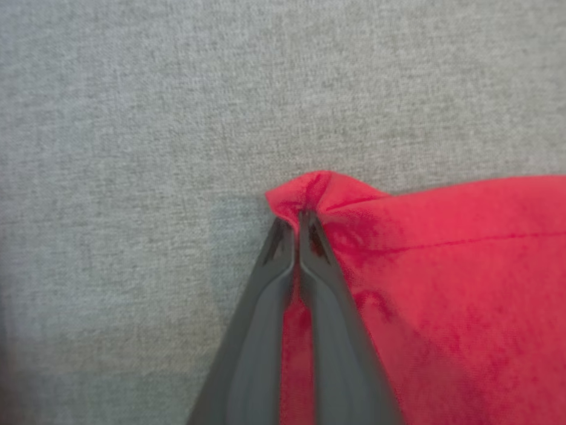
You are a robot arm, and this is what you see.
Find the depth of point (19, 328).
Looks like 9.4 centimeters.
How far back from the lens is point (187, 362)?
It's about 9.2 centimeters away.
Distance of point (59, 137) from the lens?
That's 9.4 centimeters.
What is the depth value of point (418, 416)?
Maybe 8.7 centimeters.
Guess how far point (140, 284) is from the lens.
It's 9.3 centimeters away.
